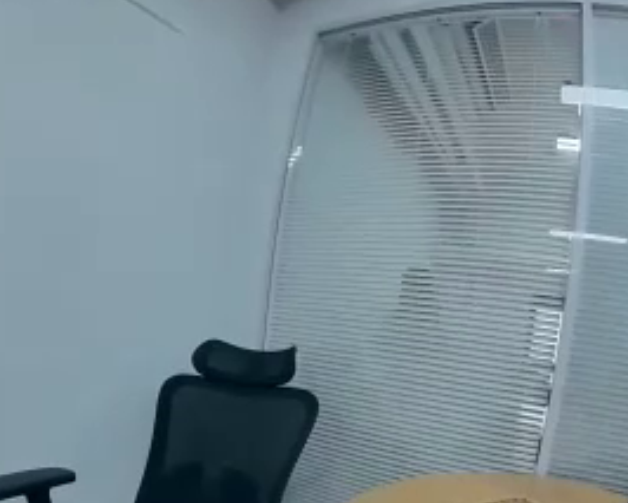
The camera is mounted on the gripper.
Query: How far away from the viewer does the spot at (334, 341) sit (mm)?
Result: around 1230 mm
Query: What's the depth to the spot at (326, 225) (mm)?
Result: around 1373 mm
Query: Please tell me the depth of the spot at (142, 114) as seen from the camera. Measure in mm.
Result: around 1272 mm
Query: Checking: how far is the spot at (482, 308) from my camera right now (mm)?
Result: around 966 mm
Query: Along the viewing direction, how far away is the spot at (471, 194) (mm)?
Result: around 1088 mm
Query: Estimate depth: the spot at (581, 331). Measure in mm.
Result: around 781 mm
Query: depth of the spot at (357, 388)
Measure in mm.
Result: around 1132 mm
Query: Please compute the straight-line distance between the spot at (142, 114) and the spot at (581, 331). Measure in mm.
Result: around 1535 mm
